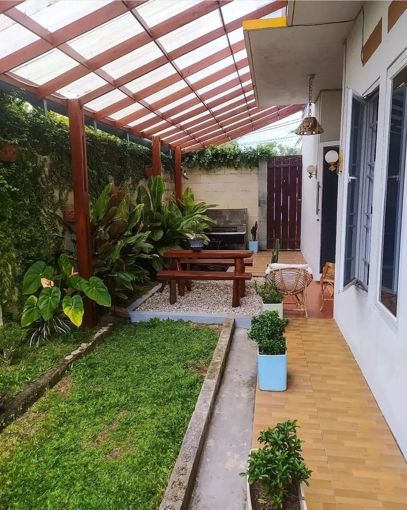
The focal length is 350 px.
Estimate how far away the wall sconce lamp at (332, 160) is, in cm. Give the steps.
Edge pixels: (331, 149), (331, 171)
Physical span ≈ 31.9 cm
Apparent span = 171 - 149 = 22 px
Distance from the camera = focal length × physical span / apparent span = 350 × 31.9 / 22 = 507.5 cm
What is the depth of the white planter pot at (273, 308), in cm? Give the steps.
Edge pixels: (261, 310), (283, 310)
Physical span ≈ 24.4 cm
Apparent span = 283 - 261 = 22 px
Distance from the camera = focal length × physical span / apparent span = 350 × 24.4 / 22 = 388.2 cm
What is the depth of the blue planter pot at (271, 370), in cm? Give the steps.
Edge pixels: (271, 355), (271, 391)
Physical span ≈ 28.7 cm
Apparent span = 391 - 355 = 36 px
Distance from the camera = focal length × physical span / apparent span = 350 × 28.7 / 36 = 279.0 cm
